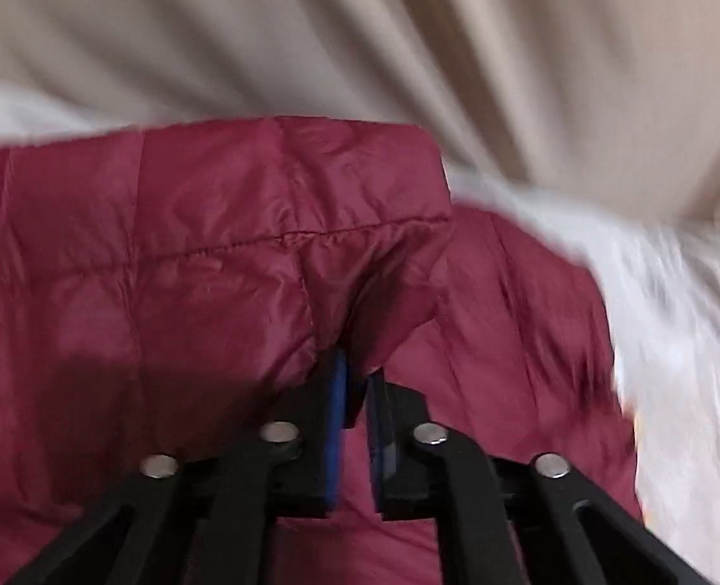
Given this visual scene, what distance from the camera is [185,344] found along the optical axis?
134 mm

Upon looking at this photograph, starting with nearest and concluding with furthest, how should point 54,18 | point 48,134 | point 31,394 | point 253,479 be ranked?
1. point 253,479
2. point 31,394
3. point 54,18
4. point 48,134

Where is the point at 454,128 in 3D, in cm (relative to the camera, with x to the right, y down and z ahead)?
(7.5, -12.7, 28.6)

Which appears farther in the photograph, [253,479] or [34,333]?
[34,333]

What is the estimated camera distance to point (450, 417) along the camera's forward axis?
0.18 metres

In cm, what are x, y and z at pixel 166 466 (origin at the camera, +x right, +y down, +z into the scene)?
(-3.8, 3.5, 6.7)

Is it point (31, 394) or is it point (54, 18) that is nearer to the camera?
point (31, 394)

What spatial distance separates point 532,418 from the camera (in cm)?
20.0

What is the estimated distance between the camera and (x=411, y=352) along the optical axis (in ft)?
0.61

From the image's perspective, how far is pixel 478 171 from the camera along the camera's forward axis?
0.34 m

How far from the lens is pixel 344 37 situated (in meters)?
0.21

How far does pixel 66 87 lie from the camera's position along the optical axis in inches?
7.85

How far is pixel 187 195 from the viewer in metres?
0.14

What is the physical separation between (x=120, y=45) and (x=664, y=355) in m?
0.56

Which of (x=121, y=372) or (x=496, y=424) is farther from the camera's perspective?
(x=496, y=424)

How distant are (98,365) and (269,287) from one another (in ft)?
0.28

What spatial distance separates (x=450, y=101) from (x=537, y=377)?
0.658 ft

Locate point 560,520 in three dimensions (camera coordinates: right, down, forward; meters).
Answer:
(0.035, 0.040, 0.054)

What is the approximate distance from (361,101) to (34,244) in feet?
0.74

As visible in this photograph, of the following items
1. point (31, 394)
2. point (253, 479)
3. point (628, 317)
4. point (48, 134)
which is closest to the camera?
point (253, 479)

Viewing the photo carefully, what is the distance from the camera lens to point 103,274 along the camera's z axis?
14.7cm

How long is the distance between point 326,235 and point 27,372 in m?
0.15

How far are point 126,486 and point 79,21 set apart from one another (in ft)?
0.88
